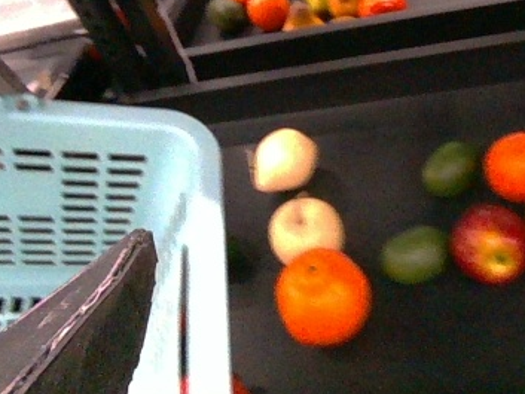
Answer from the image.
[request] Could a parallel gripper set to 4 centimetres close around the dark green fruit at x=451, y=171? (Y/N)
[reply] N
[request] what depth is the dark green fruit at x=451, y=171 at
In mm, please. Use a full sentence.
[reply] From the viewpoint of this photo, the dark green fruit at x=451, y=171 is 734 millimetres away.
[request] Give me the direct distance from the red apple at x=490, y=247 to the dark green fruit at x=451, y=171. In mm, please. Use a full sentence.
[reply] The actual distance between the red apple at x=490, y=247 and the dark green fruit at x=451, y=171 is close to 138 millimetres.
